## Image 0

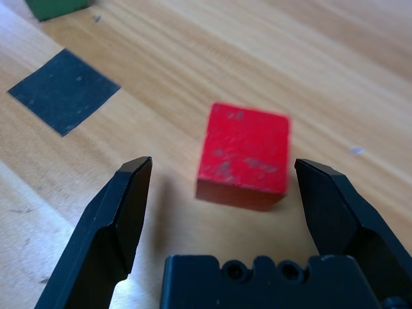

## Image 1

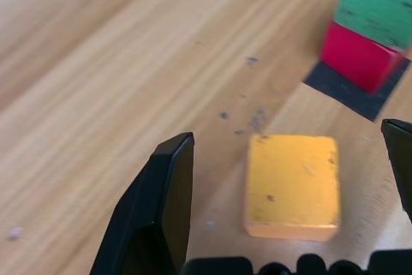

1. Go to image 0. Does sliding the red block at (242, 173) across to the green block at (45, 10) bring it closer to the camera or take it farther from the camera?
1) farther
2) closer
1
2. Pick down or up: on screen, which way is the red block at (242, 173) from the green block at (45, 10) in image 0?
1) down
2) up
1
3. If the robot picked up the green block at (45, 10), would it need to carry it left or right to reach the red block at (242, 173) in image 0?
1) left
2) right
2
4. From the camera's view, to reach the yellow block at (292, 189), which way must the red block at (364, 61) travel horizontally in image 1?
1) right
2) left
2
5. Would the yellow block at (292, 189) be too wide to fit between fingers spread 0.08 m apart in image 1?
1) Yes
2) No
2
